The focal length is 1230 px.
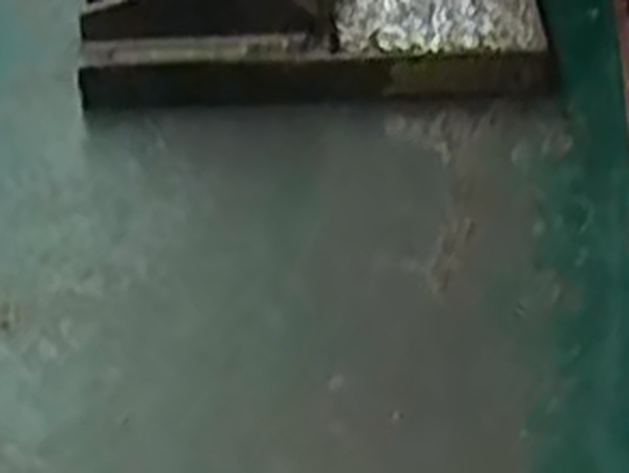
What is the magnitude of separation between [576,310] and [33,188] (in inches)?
6.78

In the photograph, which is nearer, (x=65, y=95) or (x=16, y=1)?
(x=65, y=95)

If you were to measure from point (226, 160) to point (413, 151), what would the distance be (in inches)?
2.39

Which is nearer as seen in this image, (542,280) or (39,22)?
(542,280)

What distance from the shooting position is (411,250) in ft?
1.197

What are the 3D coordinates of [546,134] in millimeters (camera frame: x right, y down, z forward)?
(76, -33, 405)

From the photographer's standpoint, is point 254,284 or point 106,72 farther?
point 106,72

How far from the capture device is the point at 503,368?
0.332 m

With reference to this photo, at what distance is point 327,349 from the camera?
339 mm

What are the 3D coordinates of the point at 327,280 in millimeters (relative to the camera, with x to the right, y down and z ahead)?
(4, 13, 362)

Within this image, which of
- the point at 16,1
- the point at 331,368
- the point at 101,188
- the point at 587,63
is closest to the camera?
the point at 331,368

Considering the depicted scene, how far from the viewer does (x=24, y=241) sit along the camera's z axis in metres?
0.371

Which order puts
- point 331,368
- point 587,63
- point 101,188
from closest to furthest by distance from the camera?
point 331,368, point 101,188, point 587,63

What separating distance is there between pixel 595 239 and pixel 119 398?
0.145 meters

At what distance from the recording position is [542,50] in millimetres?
416

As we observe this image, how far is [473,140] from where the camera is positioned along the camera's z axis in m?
0.401

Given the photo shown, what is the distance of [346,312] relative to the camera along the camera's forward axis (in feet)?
1.156

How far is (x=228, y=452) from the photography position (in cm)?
31.4

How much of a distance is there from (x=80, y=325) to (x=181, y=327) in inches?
1.12

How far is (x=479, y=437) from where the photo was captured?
0.319 metres

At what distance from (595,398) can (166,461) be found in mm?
112

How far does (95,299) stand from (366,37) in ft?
0.491

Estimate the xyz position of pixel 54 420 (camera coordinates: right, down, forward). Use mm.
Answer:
(-68, 48, 322)
